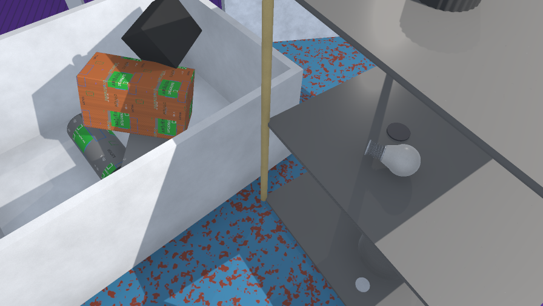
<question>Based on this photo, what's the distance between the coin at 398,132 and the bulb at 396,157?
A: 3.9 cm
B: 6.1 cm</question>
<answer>B</answer>
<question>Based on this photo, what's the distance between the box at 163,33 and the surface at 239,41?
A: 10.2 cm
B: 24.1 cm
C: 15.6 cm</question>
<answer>A</answer>
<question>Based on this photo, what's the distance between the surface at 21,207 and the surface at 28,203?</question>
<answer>1.0 cm</answer>
